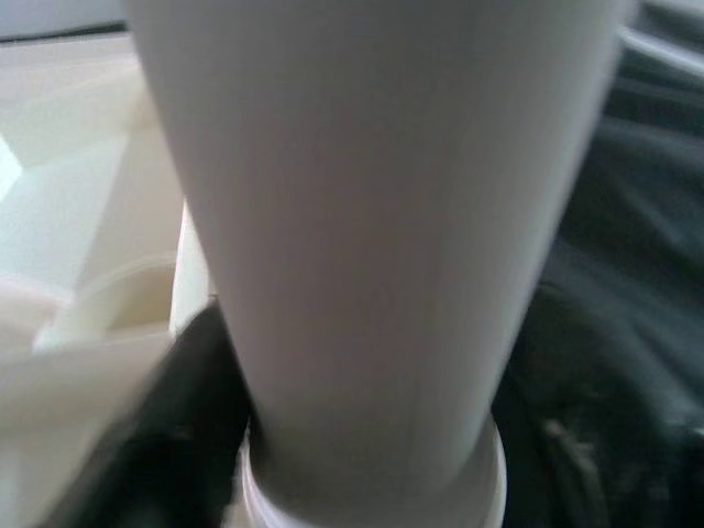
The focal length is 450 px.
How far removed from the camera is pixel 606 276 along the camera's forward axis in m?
0.227

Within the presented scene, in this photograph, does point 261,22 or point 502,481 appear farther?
point 502,481

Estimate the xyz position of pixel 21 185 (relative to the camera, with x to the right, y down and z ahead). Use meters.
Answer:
(-0.210, -0.047, 0.282)

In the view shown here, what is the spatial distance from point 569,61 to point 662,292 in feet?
0.715

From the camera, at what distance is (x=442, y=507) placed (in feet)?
0.222

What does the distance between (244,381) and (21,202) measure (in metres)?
0.277

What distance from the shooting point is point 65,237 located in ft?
0.785

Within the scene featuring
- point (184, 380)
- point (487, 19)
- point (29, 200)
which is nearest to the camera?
point (487, 19)

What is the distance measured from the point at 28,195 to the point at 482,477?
0.309 m

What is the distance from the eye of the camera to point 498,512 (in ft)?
0.216

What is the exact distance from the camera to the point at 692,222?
10.22 inches

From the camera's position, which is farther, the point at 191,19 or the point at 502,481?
the point at 502,481

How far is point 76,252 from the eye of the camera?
22.9cm

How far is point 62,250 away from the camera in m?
0.231

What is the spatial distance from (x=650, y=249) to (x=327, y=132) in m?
0.258

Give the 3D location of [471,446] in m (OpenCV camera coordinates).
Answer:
(0.017, 0.027, 0.065)

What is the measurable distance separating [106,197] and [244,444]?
246 millimetres

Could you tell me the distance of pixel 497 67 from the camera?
0.133 ft

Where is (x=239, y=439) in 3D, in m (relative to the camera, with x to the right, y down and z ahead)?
(-0.016, 0.026, 0.063)

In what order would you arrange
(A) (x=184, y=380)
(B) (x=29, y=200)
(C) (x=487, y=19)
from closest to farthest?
(C) (x=487, y=19) < (A) (x=184, y=380) < (B) (x=29, y=200)

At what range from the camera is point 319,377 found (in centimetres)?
5.5
